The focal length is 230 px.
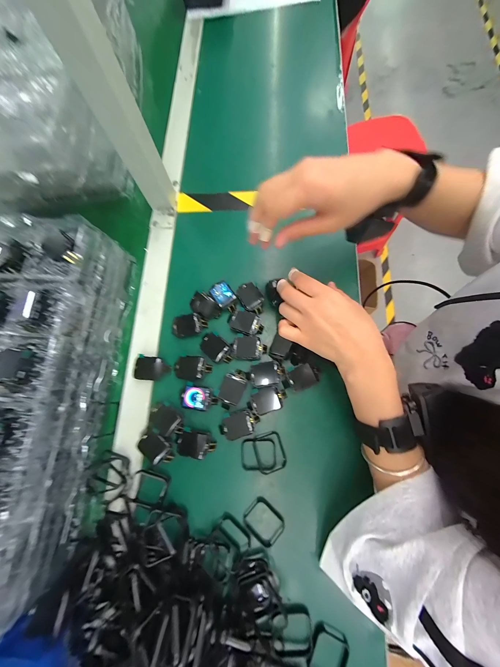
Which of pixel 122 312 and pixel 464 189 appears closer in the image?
pixel 464 189

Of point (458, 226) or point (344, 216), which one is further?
point (458, 226)

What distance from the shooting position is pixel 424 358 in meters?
0.329

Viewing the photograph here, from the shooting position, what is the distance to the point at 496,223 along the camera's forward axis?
245 mm

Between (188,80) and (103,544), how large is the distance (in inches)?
31.83

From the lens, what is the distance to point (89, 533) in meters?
0.274

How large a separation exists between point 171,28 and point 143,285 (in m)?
0.839

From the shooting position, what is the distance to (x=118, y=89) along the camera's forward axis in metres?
0.241

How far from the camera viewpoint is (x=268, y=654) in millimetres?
232

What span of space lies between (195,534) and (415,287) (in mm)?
1202

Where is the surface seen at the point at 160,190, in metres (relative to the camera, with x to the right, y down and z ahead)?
(-0.139, -0.223, 0.353)

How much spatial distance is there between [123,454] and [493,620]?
363 mm

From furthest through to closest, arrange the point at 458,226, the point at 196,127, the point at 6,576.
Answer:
the point at 196,127
the point at 458,226
the point at 6,576

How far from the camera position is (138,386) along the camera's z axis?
1.030 feet

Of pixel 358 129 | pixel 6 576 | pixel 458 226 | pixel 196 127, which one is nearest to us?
pixel 6 576

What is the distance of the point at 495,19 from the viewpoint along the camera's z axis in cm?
146.2

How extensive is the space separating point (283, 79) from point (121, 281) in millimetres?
598

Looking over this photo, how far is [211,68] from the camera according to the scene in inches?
18.48

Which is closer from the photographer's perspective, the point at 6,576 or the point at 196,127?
the point at 6,576

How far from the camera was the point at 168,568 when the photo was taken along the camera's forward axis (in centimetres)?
25.8

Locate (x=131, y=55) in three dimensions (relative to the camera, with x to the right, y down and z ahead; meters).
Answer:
(-0.238, -0.560, 0.457)

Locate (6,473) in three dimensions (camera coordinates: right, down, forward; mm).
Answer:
(-237, 136, 221)

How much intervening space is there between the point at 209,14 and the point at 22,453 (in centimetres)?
92.2
